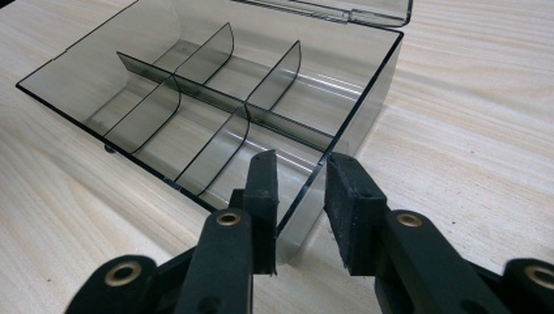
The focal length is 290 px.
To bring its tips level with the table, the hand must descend 4 cm.
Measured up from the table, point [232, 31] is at 2 cm.
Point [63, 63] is 4 cm above the table.
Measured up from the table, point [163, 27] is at 2 cm.
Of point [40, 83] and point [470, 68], point [40, 83] is higher.
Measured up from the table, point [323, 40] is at 3 cm.
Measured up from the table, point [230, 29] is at 2 cm.
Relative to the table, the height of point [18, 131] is 0 cm.
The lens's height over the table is 14 cm.
